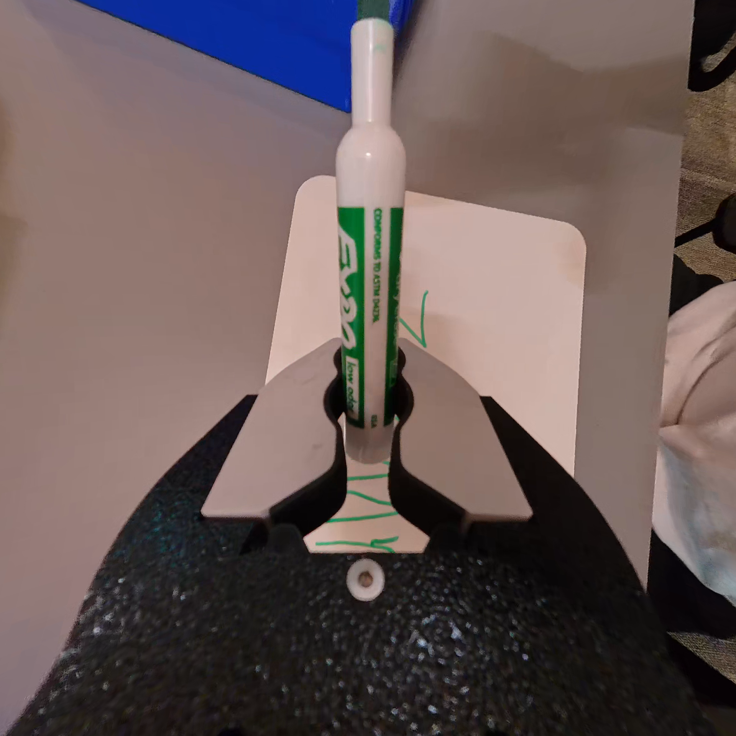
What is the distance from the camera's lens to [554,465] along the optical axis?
7.2 cm

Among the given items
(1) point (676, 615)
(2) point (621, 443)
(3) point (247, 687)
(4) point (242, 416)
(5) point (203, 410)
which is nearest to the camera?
(3) point (247, 687)

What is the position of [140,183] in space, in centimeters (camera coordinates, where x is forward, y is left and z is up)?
(21.6, 15.9, 13.0)

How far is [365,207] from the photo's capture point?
0.235 feet

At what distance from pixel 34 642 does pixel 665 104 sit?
0.614m

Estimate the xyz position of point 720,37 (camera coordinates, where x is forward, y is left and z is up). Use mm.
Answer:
(580, -661, 621)

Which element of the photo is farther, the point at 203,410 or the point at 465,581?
the point at 203,410

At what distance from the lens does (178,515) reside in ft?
0.202

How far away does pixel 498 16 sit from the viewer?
0.262m

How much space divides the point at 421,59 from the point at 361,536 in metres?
0.368

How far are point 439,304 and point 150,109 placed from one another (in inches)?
9.92

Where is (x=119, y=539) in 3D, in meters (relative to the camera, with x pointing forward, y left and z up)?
(0.059, 0.047, -0.033)

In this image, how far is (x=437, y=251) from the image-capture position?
0.235m

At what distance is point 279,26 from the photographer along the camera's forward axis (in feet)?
0.621

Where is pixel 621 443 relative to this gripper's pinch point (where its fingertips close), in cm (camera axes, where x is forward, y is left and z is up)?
(9.4, -19.5, -6.9)

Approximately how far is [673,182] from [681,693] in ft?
1.226

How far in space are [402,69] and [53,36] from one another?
0.252 m

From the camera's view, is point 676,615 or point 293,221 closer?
point 293,221

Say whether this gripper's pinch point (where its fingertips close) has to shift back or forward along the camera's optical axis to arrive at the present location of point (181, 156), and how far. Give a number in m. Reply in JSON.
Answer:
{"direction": "forward", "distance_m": 0.078}

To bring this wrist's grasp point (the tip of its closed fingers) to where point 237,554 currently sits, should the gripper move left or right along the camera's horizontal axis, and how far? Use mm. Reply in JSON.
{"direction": "left", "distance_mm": 23}

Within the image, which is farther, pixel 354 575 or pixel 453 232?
pixel 453 232

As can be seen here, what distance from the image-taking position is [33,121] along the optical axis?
0.696ft

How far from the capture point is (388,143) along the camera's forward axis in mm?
68

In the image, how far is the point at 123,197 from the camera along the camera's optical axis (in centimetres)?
21.4

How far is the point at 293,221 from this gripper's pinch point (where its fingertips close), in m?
0.137

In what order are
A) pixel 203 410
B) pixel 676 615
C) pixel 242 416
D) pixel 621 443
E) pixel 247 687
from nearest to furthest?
1. pixel 247 687
2. pixel 242 416
3. pixel 203 410
4. pixel 621 443
5. pixel 676 615

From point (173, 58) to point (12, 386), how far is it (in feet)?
0.836
